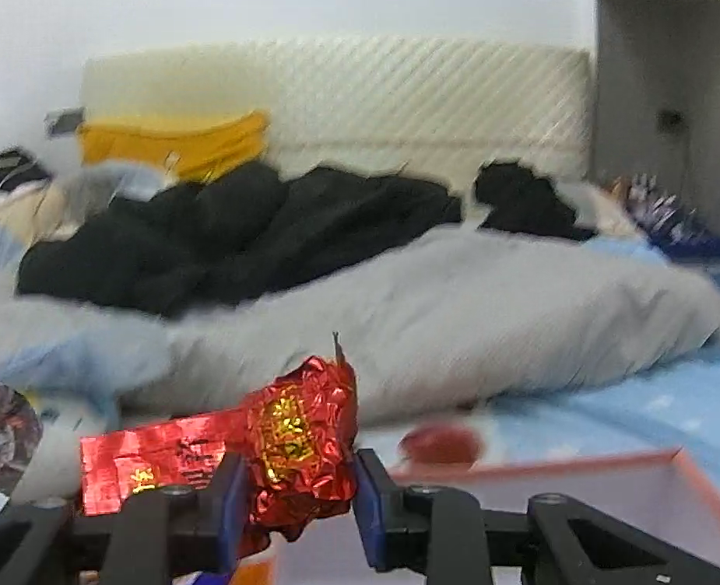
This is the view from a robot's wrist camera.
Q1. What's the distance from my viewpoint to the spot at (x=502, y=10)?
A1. 185.3 cm

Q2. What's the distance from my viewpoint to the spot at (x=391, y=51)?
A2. 184.3 cm

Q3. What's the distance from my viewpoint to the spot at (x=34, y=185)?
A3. 179.6 cm

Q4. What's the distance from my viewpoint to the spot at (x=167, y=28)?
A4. 183.9 cm

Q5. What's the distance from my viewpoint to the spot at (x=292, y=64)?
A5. 184.1 cm

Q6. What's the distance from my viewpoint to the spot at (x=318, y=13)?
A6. 184.8 cm

